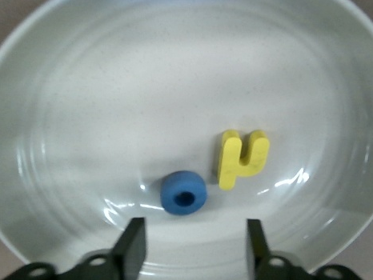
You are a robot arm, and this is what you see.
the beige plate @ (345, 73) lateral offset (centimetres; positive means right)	7.0
